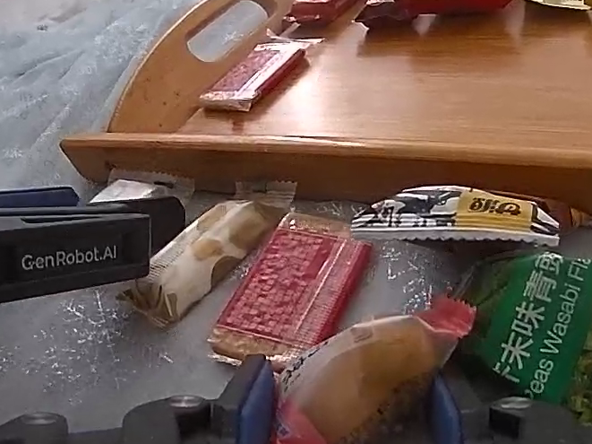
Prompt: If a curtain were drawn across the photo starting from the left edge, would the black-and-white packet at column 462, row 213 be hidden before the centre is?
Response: No

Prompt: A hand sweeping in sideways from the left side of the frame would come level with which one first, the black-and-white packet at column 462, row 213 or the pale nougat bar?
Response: The pale nougat bar

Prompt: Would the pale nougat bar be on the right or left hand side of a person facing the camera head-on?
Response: Right

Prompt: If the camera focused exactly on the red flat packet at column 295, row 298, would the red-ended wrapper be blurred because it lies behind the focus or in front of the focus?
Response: In front of the focus

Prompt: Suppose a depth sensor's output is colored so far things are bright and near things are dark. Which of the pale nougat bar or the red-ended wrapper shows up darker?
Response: The red-ended wrapper

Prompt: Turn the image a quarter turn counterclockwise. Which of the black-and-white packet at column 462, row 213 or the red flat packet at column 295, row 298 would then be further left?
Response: The black-and-white packet

